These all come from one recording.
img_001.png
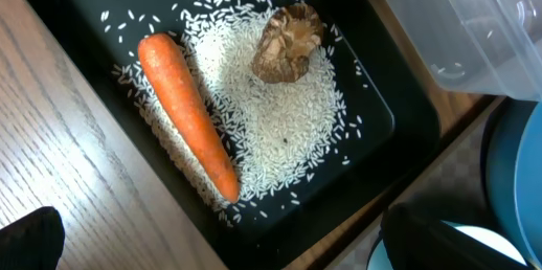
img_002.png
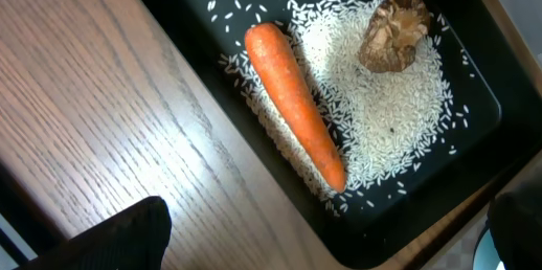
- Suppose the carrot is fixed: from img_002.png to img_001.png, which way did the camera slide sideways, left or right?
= right
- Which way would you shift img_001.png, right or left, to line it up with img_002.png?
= right
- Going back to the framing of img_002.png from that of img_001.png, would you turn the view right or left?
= left
